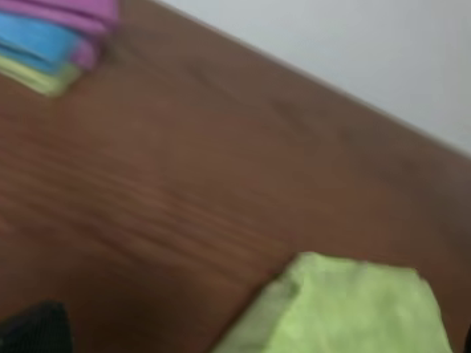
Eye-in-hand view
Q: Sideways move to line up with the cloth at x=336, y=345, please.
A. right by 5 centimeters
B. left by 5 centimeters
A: A. right by 5 centimeters
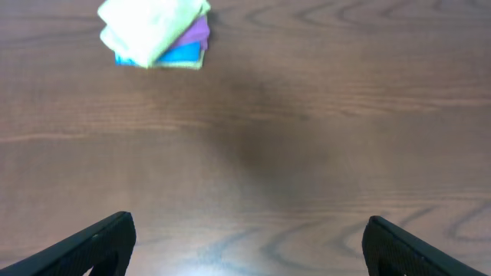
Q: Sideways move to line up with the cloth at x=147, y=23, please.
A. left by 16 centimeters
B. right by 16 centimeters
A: A. left by 16 centimeters
